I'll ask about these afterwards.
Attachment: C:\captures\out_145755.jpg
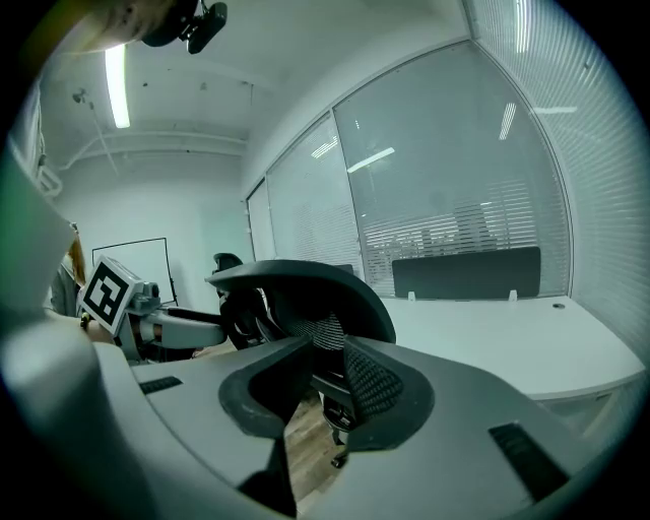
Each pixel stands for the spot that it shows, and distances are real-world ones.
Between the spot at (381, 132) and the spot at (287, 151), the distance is 115.0 cm.
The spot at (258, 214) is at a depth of 228.2 cm.
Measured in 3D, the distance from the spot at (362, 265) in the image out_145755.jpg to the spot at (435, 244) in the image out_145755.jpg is 50.4 cm.
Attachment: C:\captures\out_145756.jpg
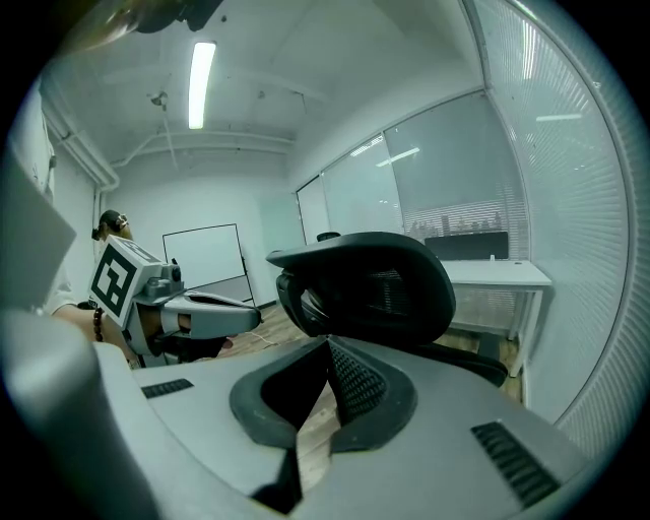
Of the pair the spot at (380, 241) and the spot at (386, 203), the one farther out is the spot at (386, 203).
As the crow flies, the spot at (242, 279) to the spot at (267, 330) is 99.5 cm.
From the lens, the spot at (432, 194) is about 133.9 cm away.
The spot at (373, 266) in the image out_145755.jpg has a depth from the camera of 103.6 cm.
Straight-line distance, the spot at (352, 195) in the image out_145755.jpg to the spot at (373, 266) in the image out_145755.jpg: 53.7 cm.
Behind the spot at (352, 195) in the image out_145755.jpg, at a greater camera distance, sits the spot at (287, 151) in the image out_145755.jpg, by 46.8 cm.
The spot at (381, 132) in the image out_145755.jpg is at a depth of 83.1 cm.
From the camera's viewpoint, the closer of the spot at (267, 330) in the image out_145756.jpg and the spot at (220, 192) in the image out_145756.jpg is the spot at (267, 330) in the image out_145756.jpg.
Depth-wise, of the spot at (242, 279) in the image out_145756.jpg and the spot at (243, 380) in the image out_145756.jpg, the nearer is the spot at (243, 380) in the image out_145756.jpg.
